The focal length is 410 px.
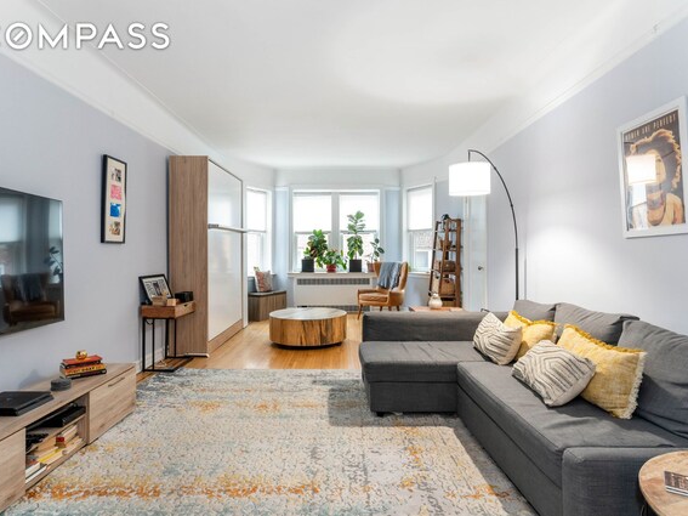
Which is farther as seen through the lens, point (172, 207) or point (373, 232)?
point (373, 232)

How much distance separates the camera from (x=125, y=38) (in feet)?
9.65

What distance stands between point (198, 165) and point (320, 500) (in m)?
3.74

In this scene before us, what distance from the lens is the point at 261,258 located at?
732 centimetres

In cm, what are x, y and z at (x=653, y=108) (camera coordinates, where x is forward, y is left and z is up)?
(223, -168, 81)

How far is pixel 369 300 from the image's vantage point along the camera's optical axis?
6.45 m

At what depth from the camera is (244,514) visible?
70.3 inches

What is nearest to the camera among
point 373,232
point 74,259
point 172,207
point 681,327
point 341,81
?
point 681,327

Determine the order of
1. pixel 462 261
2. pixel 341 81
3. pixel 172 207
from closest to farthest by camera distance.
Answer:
pixel 341 81 → pixel 172 207 → pixel 462 261

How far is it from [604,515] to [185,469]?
191cm

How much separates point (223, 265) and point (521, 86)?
3828 millimetres

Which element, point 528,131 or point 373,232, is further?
point 373,232

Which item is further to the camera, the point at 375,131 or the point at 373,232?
the point at 373,232

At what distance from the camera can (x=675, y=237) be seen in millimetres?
2101

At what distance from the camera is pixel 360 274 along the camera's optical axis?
7225 mm

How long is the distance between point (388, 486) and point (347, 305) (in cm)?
532

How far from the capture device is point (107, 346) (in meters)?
3.40

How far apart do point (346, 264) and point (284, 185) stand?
184 cm

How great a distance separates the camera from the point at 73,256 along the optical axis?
9.72 feet

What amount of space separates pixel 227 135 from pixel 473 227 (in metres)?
3.43

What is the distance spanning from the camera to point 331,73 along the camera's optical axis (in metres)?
3.52

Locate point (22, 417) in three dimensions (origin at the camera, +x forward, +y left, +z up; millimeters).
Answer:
(1913, 1518, -750)

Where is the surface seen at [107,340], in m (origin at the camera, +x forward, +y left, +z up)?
(3.41, 1.99, -0.69)
